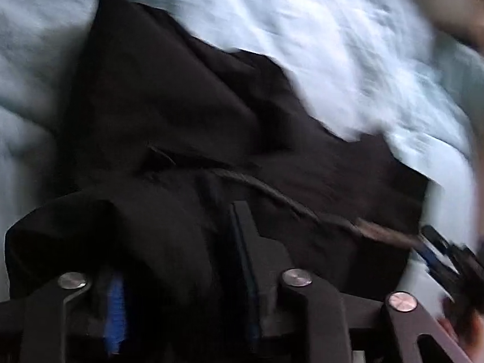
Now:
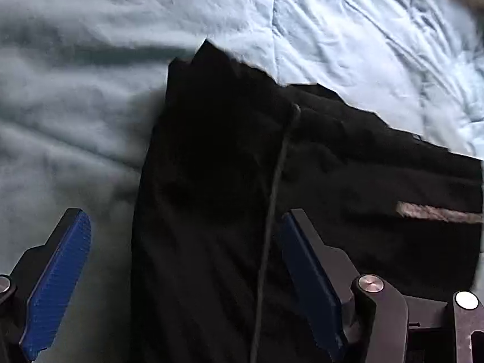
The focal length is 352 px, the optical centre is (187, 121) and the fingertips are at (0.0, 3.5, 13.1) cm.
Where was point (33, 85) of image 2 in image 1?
out of view
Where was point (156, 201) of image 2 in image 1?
[73, 172]
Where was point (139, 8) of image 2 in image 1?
out of view
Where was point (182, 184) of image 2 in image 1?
[104, 152]
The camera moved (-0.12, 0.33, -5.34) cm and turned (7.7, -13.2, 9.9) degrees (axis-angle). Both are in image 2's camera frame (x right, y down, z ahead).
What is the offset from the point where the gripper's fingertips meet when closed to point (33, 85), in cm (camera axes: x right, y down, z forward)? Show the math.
Match in image 1: out of view, so can't triangulate
Depth by eye ≈ 21.8 cm
Right of the camera ≈ -10.3 cm
Down from the camera ≈ -2.4 cm
From the fingertips = (right, down, depth) − fingertips = (-10.3, -2.4, 21.8) − (0.0, 3.5, 13.1) = (-10.3, -5.9, 8.7) cm
Between the fingers? no
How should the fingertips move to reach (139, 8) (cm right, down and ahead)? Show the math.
Match in image 1: out of view, so can't triangulate
Depth by eye ≈ 27.1 cm
Right of the camera ≈ -3.8 cm
Down from the camera ≈ -9.1 cm
From the fingertips = (right, down, depth) − fingertips = (-3.8, -9.1, 27.1) − (0.0, 3.5, 13.1) = (-3.8, -12.6, 14.0) cm
Between the fingers? no
